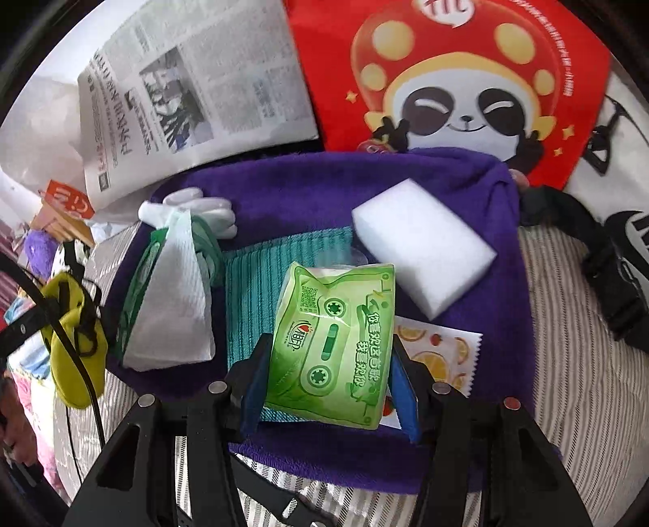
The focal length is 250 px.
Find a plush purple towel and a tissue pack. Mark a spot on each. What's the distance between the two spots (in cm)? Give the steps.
Plush purple towel: pixel (289, 194), depth ≈ 20.5 cm
Tissue pack: pixel (332, 343), depth ≈ 10.0 cm
Gap in the image plane ≈ 10.4 cm
Depth gap = 20.5 − 10.0 = 10.5 cm
Straight-line distance = √(gap in the image plane² + depth gap²) = √(10.4² + 10.5²) = 14.8 cm
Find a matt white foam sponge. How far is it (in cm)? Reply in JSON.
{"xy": [438, 257], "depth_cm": 12.5}
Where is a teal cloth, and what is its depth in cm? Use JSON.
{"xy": [255, 269], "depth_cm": 15.8}
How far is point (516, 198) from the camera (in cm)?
13.3
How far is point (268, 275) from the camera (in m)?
0.155
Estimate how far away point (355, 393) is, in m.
0.091
